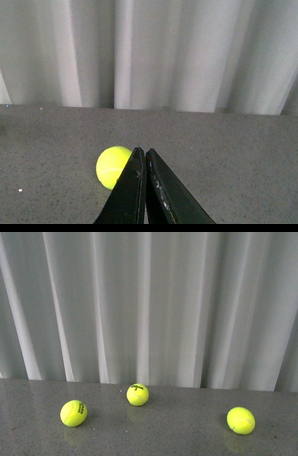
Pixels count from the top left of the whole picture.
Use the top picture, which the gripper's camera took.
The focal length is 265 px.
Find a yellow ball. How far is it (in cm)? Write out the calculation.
Location: (111, 166)
Edge pixels: (101, 183), (119, 146)
Apparent size = √((119 - 101)² + (183 - 146)²) = 41 px
Real size ≈ 6.2 cm
Distance = focal length · real size / apparent size = 265 · 6.2 / 41 = 40.1 cm
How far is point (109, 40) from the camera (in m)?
0.562
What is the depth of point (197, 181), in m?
0.441
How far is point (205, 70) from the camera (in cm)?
55.5
